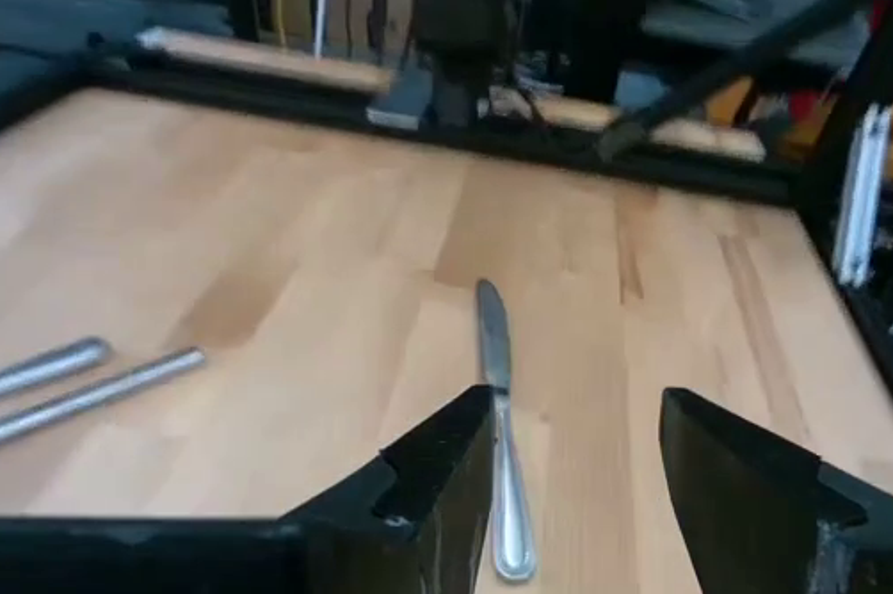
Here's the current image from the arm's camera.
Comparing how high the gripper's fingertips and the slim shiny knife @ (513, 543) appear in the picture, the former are higher.
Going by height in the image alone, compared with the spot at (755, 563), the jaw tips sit higher.
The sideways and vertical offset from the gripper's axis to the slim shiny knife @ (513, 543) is 0.8 centimetres left and 14.4 centimetres down.
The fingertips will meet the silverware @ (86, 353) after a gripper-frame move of 24.8 centimetres left, 7.6 centimetres down and 19.6 centimetres forward.
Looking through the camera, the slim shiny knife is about 27.7 centimetres away.
